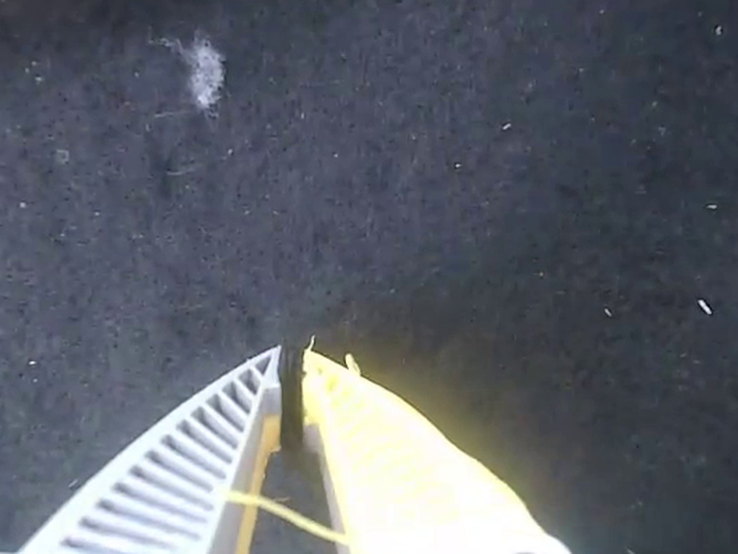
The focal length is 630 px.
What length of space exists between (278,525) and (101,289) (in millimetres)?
63

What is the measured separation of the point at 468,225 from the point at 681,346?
49 millimetres

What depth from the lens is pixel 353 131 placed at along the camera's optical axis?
0.448ft

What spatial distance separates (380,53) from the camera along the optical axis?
0.137 m

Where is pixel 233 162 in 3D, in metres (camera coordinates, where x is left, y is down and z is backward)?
(0.029, -0.025, -0.137)

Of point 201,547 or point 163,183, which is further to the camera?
point 163,183

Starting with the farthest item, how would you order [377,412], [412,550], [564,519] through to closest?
[564,519] > [377,412] > [412,550]

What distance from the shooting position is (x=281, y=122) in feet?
0.451

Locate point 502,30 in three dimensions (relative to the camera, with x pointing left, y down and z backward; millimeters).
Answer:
(-29, -53, -137)

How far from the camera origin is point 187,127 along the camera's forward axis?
0.138 metres

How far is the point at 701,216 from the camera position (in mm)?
132

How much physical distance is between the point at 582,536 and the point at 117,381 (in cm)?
10.1

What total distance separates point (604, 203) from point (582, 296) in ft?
0.066

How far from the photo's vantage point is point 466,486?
90 millimetres

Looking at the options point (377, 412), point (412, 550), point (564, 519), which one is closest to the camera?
point (412, 550)

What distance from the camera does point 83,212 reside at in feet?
0.453

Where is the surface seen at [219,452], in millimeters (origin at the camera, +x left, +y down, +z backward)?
(23, 27, -97)

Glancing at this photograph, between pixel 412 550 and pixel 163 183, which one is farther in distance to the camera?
pixel 163 183

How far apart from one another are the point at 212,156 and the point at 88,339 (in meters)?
0.048

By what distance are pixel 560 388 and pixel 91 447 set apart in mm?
99

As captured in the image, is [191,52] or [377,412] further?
[191,52]

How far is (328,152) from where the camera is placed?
13.6 centimetres

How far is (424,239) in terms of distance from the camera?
0.134 metres
